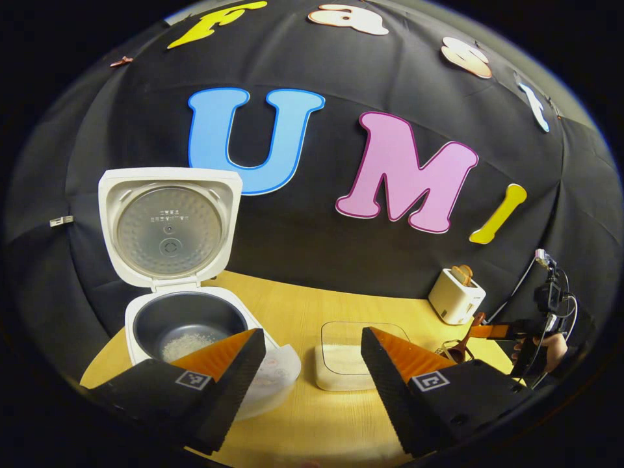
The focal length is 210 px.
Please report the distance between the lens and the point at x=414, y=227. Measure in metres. 0.535 m
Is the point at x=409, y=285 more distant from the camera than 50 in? nope
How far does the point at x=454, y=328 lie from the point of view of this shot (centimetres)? 54.0 cm
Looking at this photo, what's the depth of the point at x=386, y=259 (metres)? 0.605 m
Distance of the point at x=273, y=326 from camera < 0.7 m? yep
